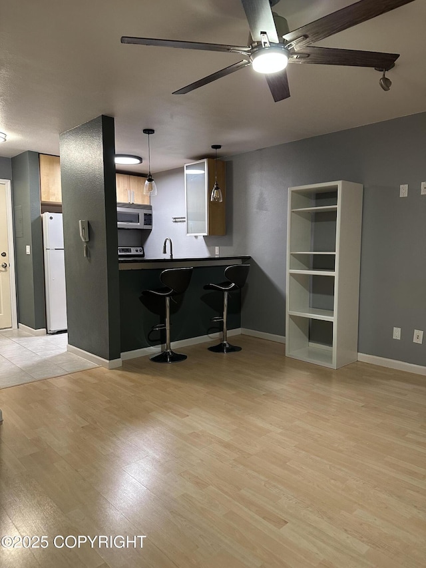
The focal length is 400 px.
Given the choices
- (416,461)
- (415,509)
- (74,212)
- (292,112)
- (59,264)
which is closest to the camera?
(415,509)

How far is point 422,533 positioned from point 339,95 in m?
2.93

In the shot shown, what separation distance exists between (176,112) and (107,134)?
0.69 meters

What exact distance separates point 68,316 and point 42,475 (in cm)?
263

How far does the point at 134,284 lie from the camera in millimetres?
4246

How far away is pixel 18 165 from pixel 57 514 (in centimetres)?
491

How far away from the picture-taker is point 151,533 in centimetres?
170

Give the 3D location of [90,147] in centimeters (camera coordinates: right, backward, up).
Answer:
(-119, -392, 132)

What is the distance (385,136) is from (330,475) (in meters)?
3.15

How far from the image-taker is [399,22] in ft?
6.88

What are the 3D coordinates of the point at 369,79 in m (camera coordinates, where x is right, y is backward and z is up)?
(1.11, -2.85, 1.44)

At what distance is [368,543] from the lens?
164 cm

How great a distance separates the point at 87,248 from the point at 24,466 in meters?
2.33

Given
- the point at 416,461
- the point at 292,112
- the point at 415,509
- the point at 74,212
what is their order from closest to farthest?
the point at 415,509 → the point at 416,461 → the point at 292,112 → the point at 74,212

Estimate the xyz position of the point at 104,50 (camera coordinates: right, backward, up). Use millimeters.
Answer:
(-643, -2400, 1389)

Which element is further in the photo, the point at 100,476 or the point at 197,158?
the point at 197,158

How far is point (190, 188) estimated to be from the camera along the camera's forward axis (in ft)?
18.5

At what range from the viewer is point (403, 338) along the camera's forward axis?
3.84 meters

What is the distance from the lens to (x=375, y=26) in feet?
7.00

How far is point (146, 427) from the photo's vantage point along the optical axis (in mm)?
2697

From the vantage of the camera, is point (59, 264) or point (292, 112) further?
point (59, 264)

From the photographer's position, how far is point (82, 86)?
2979mm

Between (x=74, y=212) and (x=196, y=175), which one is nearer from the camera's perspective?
(x=74, y=212)
